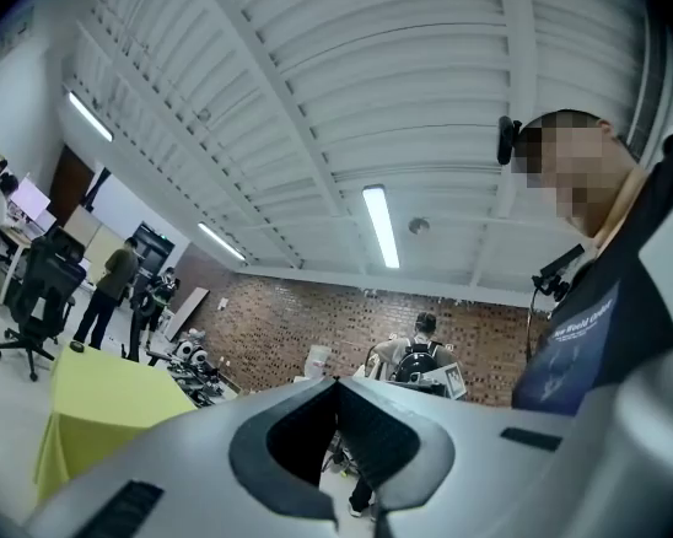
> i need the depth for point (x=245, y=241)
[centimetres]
The estimated depth of point (x=245, y=241) from the camera is 394.4 centimetres.
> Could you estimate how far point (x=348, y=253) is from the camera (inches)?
Measured from the camera, point (x=348, y=253) is 124.7 inches away.
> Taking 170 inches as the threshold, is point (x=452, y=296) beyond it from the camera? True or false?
false
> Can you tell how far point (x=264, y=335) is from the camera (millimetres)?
Point (x=264, y=335) sits 3225 millimetres from the camera.
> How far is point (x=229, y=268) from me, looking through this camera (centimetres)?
In this image, the depth of point (x=229, y=268) is roughly 459.2 centimetres.
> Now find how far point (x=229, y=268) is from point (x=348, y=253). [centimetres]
The direct distance between point (x=348, y=253) and point (x=229, y=268) works out to 342.5 centimetres.
